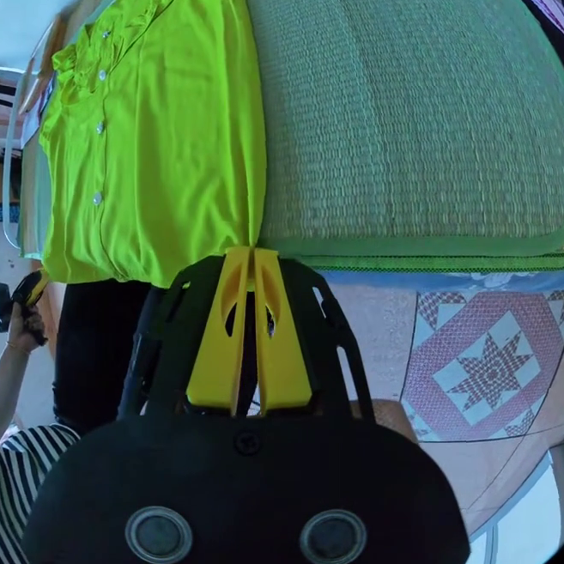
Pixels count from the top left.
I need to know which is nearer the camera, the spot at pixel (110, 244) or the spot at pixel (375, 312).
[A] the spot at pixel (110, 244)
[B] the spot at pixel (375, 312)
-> A
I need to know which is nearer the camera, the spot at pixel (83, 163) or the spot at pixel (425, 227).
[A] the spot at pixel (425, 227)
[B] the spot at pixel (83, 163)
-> A
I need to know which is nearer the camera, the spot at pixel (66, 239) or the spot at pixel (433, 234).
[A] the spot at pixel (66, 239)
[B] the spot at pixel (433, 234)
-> B
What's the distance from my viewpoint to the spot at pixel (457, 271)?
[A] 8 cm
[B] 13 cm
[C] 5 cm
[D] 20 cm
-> D
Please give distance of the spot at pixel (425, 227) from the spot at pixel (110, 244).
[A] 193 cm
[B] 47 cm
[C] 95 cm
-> B
